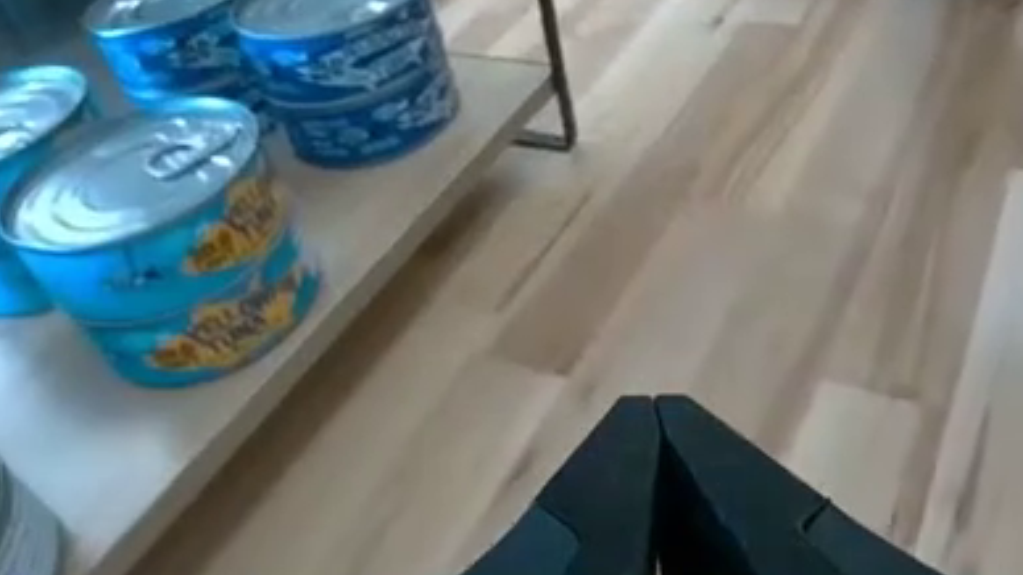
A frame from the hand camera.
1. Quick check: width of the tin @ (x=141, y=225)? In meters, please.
0.077 m, roughly.
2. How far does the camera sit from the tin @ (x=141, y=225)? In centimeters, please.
The depth is 25.4 cm.
